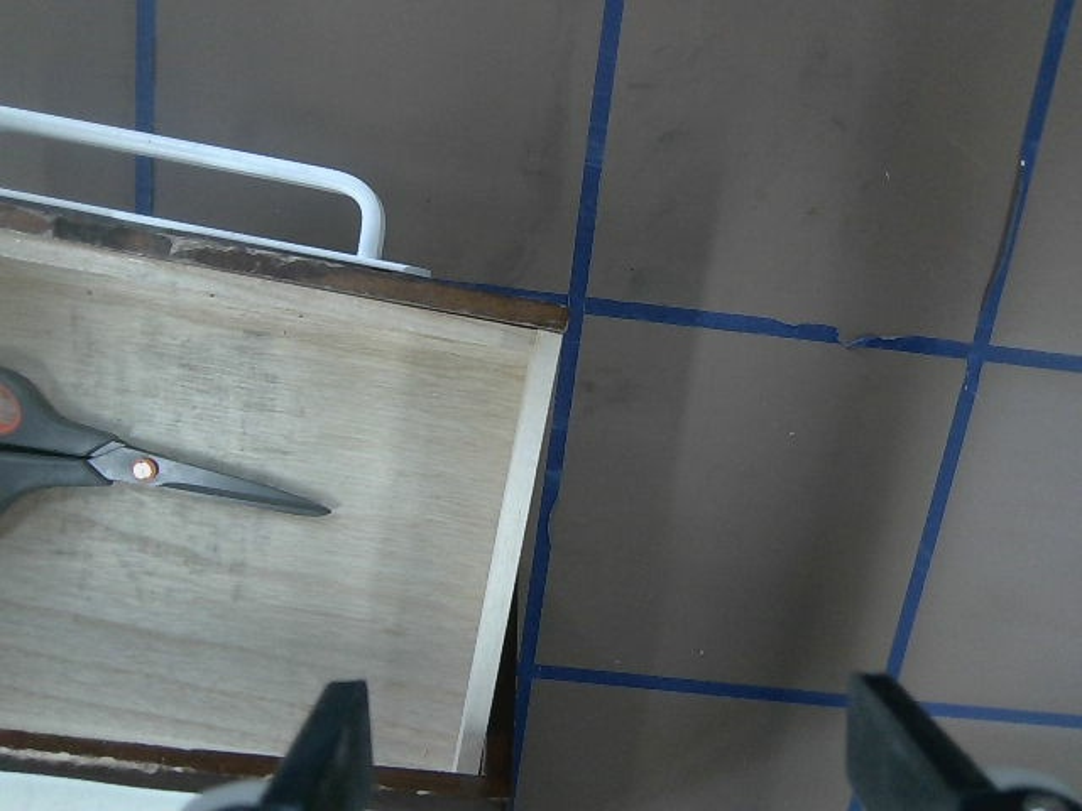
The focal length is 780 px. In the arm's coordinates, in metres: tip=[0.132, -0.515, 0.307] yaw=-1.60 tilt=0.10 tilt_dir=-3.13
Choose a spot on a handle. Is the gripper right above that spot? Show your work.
Handle: pixel (31, 426)
Where the gripper would land: (563, 402)
Gap right in the image: about -0.229 m
Gap up in the image: about 0.019 m (as if seen from straight overhead; perspective puts the point's pixel below the landing spot)
Image right, in the arm's axes = (cos(yaw), sin(yaw)) = (cos(-1.60), sin(-1.60)) = (-0.029, -1.000)
Image up, in the arm's axes = (-sin(yaw), cos(yaw)) = (1.000, -0.029)
Move = gap right * image right + gap up * image up = -0.229 * (-0.029, -1.000) + 0.019 * (1.000, -0.029) = (0.026, 0.228) m
Target = tip + move = (0.132, -0.515) + (0.026, 0.228) = (0.158, -0.287) m
Length of the move = sqrt(0.026^2 + 0.228^2) = 0.229 m
Lined up (within 0.02 m)? 0.229 >= 0.02, so no
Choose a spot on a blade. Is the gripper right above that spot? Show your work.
Blade: pixel (122, 463)
Where the gripper would land: (563, 402)
Gap right in the image: about -0.193 m
Gap up in the image: about 0.001 m
Image right, in the arm's axes = (cos(yaw), sin(yaw)) = (cos(-1.60), sin(-1.60)) = (-0.029, -1.000)
Image up, in the arm's axes = (-sin(yaw), cos(yaw)) = (1.000, -0.029)
Move = gap right * image right + gap up * image up = -0.193 * (-0.029, -1.000) + 0.001 * (1.000, -0.029) = (0.007, 0.193) m
Target = tip + move = (0.132, -0.515) + (0.007, 0.193) = (0.139, -0.322) m
Length of the move = sqrt(0.007^2 + 0.193^2) = 0.193 m
Lined up (within 0.02 m)? 0.193 >= 0.02, so no
